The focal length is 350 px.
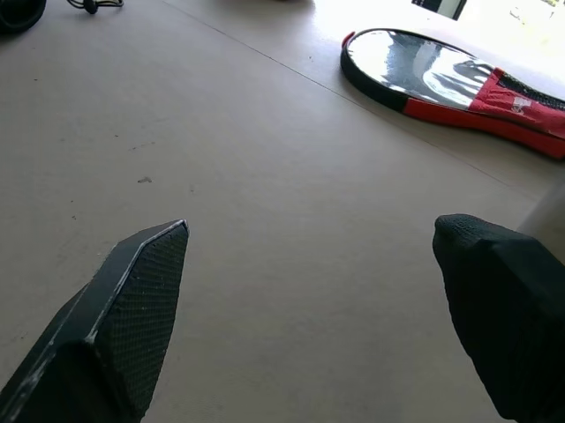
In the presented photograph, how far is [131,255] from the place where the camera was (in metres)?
0.070

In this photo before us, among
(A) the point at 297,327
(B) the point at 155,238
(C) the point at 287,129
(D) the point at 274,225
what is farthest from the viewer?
(C) the point at 287,129

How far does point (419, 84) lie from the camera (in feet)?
1.121

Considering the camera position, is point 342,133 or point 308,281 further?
point 342,133

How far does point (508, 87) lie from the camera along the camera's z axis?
1.208 ft

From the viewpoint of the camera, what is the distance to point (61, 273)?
0.155 meters

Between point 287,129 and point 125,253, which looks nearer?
point 125,253

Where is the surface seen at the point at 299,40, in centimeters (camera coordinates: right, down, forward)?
(2.3, -19.8, 40.3)

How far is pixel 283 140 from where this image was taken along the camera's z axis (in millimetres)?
264

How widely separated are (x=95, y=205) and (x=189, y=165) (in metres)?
0.062

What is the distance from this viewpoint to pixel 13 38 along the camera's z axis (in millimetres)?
299

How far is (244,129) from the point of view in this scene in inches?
10.38

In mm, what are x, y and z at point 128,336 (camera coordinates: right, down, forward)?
(-27, 23, 62)

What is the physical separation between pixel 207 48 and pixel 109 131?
0.163m

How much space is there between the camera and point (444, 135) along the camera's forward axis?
317 millimetres

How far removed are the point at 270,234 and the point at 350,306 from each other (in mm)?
60

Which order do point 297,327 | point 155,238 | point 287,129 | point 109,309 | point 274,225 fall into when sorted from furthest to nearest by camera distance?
point 287,129, point 274,225, point 297,327, point 155,238, point 109,309

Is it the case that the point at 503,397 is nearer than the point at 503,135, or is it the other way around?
the point at 503,397

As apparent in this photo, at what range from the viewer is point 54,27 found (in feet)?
1.064

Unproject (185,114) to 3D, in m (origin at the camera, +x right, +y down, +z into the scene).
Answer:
(-0.072, -0.073, 0.264)

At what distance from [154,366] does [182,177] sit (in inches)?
6.19

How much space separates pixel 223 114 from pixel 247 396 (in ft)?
0.683

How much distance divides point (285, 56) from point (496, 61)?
29.9 centimetres
